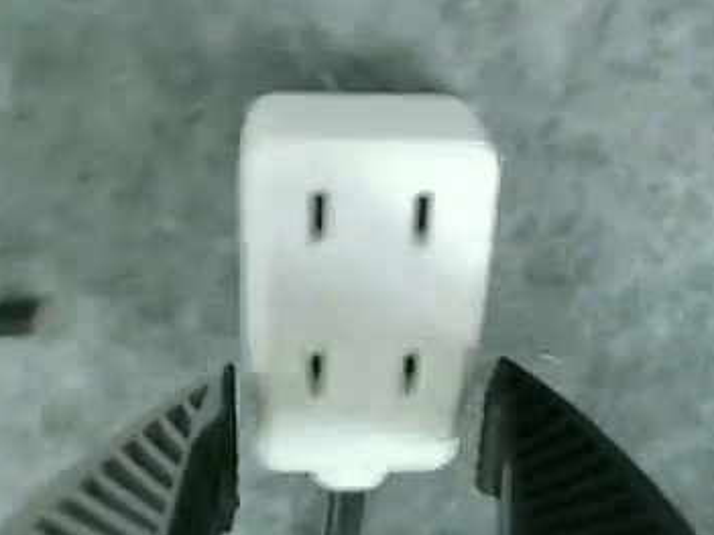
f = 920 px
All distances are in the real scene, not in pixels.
straight-line distance the spot at pixel (344, 249) to the spot at pixel (702, 106): 61 millimetres.
nearer the camera, the spot at pixel (702, 106) or the spot at pixel (446, 234): The spot at pixel (446, 234).
spatial distance the spot at pixel (513, 385) to the spot at pixel (446, 234): 22 millimetres.
sensor-to-spot at pixel (513, 385) distance: 123 millimetres.
viewer distance to the spot at pixel (344, 249): 117 millimetres.
the spot at pixel (123, 226) observed depth: 142 millimetres.
